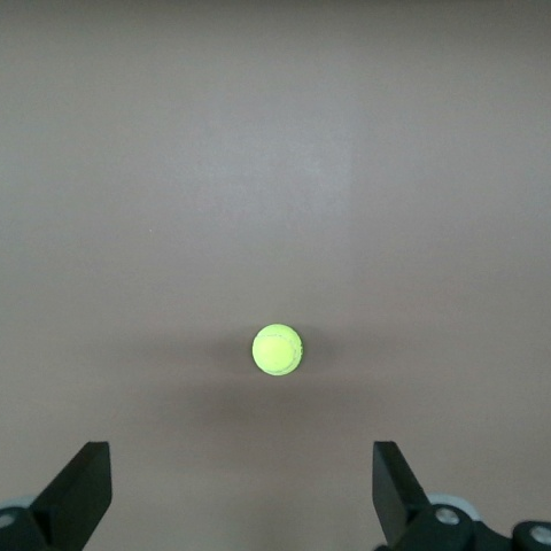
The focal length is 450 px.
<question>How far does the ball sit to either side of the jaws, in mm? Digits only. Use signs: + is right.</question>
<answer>+16</answer>
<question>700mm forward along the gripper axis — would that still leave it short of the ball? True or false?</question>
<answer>False.</answer>
